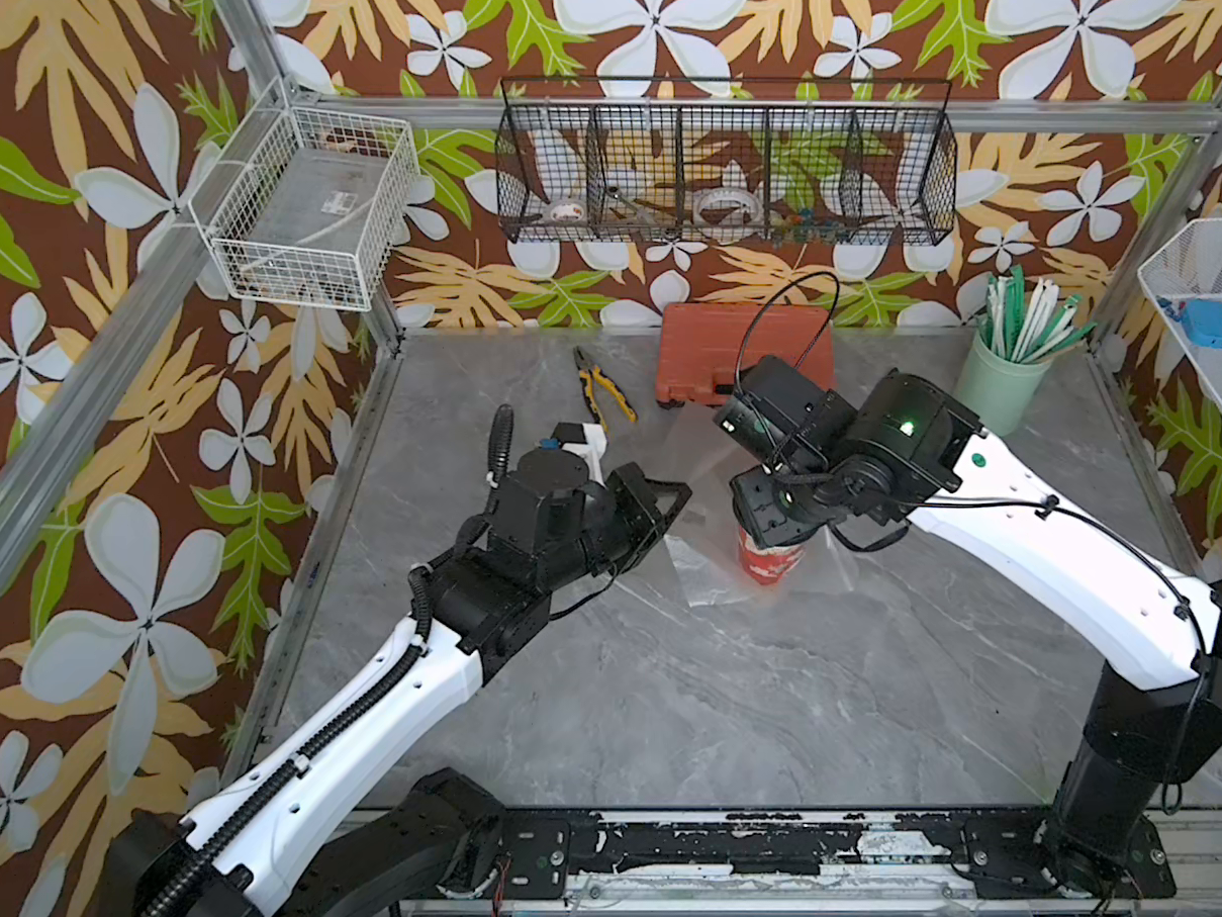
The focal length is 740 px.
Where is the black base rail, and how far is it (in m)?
(578, 852), 0.762 m
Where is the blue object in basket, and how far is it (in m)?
(1206, 324), 0.872 m
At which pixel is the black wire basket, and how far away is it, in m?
(596, 158), 0.982 m
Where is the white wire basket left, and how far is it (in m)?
(304, 206), 0.871 m
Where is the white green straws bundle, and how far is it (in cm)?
(1022, 324), 102.6 cm
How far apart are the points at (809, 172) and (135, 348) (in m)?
0.790
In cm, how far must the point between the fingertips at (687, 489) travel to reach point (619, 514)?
11.2
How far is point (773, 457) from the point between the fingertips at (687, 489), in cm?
24.7
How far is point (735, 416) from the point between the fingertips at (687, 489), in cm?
25.1
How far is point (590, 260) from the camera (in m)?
1.164
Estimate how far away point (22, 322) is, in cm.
58.7
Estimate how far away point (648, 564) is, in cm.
71.2
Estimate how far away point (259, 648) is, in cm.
92.3
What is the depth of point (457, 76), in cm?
93.2
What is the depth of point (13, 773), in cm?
57.9
